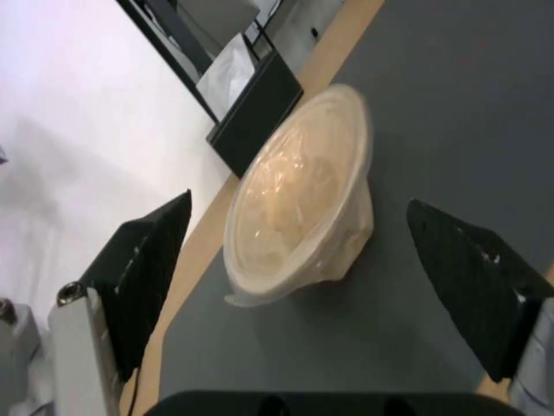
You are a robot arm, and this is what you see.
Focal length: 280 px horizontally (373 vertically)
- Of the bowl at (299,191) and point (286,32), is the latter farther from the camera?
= Yes.
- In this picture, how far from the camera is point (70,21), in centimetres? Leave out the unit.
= 56.8
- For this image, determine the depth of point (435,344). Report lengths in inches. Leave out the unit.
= 6.1
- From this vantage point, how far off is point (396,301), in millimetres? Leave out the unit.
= 186
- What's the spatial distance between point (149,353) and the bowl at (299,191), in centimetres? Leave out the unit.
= 35.4
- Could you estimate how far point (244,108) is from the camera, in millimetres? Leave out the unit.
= 545
